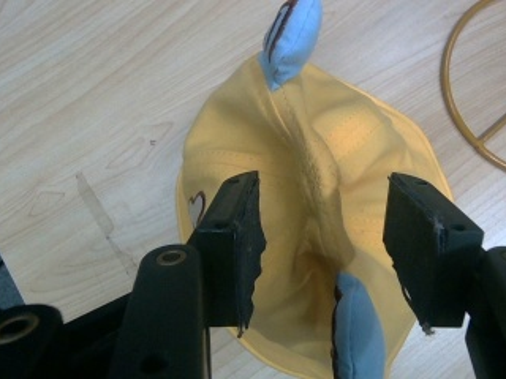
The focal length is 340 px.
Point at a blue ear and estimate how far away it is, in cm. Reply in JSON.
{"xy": [291, 37], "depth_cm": 13.0}
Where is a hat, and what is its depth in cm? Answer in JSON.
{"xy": [291, 125], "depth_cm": 13.1}
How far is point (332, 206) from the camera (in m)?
0.120
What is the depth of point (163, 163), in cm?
26.5
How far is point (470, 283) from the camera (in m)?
0.076
